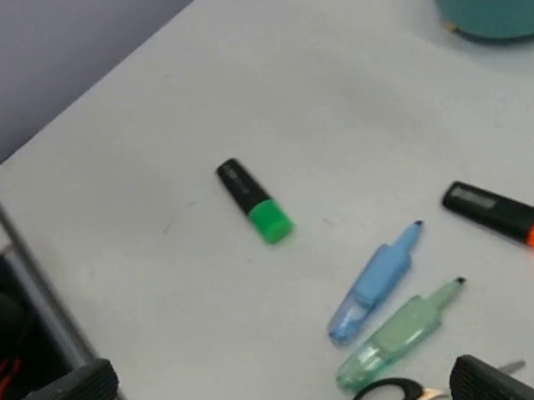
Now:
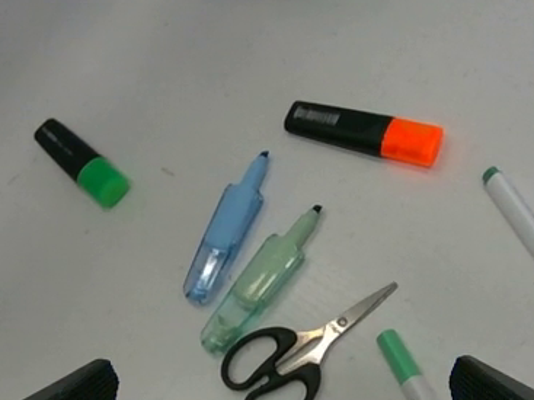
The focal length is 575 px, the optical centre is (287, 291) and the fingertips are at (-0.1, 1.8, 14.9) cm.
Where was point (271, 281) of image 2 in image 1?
[408, 337]
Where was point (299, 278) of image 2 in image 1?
[433, 339]
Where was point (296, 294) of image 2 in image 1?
[428, 353]
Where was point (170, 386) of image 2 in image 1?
out of view
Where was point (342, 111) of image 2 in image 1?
[498, 198]
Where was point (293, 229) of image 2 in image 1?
[435, 294]
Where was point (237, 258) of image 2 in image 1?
[380, 310]
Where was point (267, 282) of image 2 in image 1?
[403, 337]
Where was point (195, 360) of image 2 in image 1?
[328, 392]
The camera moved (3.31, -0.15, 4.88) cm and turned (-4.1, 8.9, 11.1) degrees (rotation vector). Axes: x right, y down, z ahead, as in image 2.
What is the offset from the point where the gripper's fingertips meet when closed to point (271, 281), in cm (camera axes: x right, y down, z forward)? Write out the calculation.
Match in image 1: (408, 337)
Lens distortion: small
Without the rotation = (408, 337) rotated by (4.1, -8.9, -11.1) degrees = (320, 280)
Disparity in x = 320 - 271 = 49 px
Pixels from centre = 320 - 287 = 33 px
Depth = (focal length * move right - pixels from centre * move ahead) / disparity = (575 * 3.31 - 33 * 4.88) / 49 = (1903.25 - 161.04) / 49 = 1742.21 / 49 = 35.6 cm
Right of the camera = (x - centre x) * depth / focal length = (271 - 287) * 35.6 / 575 = -1.0 cm
Down from the camera = (y - centre y) * depth / focal length = (281 - 291) * 35.6 / 575 = -0.6 cm
Offset = (right, down, depth) - fingertips = (-1.0, -0.6, 35.6) - (-0.1, 1.8, 14.9) = (-0.9, -2.4, 20.7) cm
Would closing now pinch that exact spot? no
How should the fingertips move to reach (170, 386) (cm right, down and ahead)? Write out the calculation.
Match in image 1: out of view, so can't triangulate
Depth by eye: about 35.4 cm
Right of the camera = (x - centre x) * depth / focal length = (170 - 287) * 35.4 / 575 = -7.2 cm
Down from the camera = (y - centre y) * depth / focal length = (386 - 291) * 35.4 / 575 = 5.8 cm
Offset = (right, down, depth) - fingertips = (-7.2, 5.8, 35.4) - (-0.1, 1.8, 14.9) = (-7.1, 4.0, 20.5) cm
Would closing now pinch that exact spot? no
